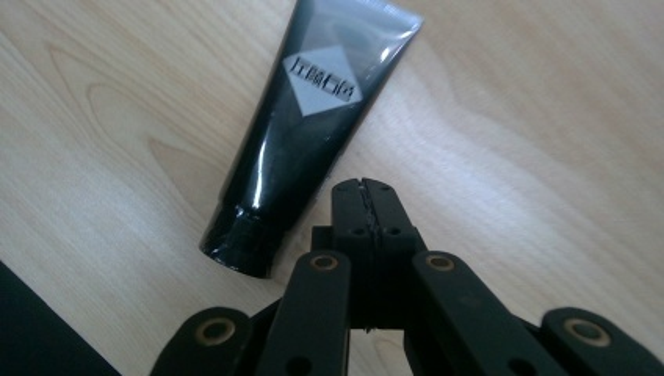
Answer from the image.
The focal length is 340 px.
[INFO] farther target (the spot at pixel x=655, y=195, the spot at pixel x=288, y=122): spot at pixel x=655, y=195
[INFO] the spot at pixel x=490, y=155–the black tube at x=303, y=133 distance (cm): 9.7
[INFO] the black tube at x=303, y=133 vs the spot at pixel x=490, y=155 farther: spot at pixel x=490, y=155
[INFO] distance from camera to the spot at pixel x=533, y=18 (cm): 17.1
[INFO] estimated depth of the spot at pixel x=398, y=361 (cm): 17.8
[INFO] the spot at pixel x=141, y=351 camera depth (cm): 17.9
[INFO] estimated depth of the spot at pixel x=586, y=159 (cm): 17.3
[INFO] true distance the spot at pixel x=398, y=361 to the spot at pixel x=141, y=351 (cm): 13.6
